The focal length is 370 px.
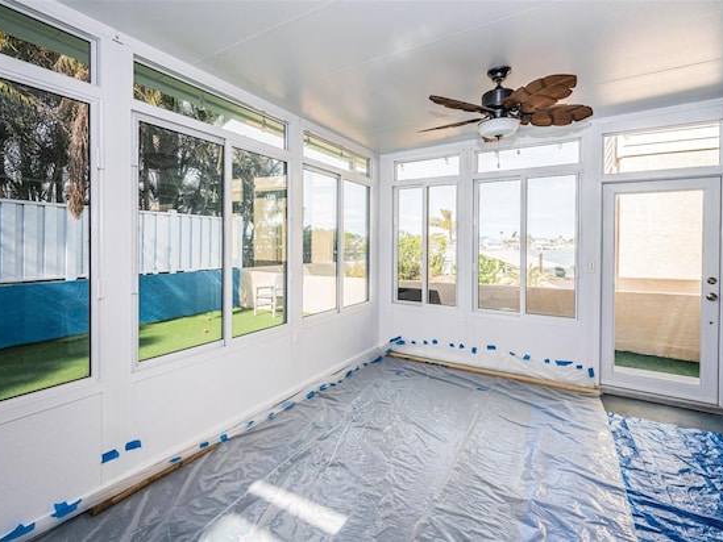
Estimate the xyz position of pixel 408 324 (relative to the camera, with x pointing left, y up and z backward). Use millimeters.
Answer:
(-649, -732, -5081)

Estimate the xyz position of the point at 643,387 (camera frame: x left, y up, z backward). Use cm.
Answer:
(-284, -118, -374)

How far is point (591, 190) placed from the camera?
388 centimetres

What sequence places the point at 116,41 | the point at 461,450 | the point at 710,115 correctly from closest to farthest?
1. the point at 116,41
2. the point at 461,450
3. the point at 710,115

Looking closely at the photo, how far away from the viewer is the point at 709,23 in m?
2.17

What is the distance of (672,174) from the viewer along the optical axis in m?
3.54

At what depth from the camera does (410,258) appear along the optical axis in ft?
16.8

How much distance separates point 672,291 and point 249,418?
4.15 meters

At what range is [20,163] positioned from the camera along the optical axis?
192 centimetres

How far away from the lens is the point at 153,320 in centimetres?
254

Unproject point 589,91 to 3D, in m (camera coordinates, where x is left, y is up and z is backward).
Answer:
(-1.92, 1.51, -3.12)

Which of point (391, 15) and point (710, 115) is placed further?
point (710, 115)

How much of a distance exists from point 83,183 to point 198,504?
1974 millimetres

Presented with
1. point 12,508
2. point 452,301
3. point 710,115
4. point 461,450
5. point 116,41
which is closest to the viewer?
point 12,508

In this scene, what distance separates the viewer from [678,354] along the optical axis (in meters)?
3.65

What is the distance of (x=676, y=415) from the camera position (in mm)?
3304

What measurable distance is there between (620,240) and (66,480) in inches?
192

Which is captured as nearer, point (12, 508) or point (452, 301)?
point (12, 508)

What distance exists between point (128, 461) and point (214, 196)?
189 centimetres

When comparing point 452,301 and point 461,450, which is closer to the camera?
point 461,450

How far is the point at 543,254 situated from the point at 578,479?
247 cm

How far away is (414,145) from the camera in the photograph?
471 centimetres

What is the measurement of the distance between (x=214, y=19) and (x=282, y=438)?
2.86 meters
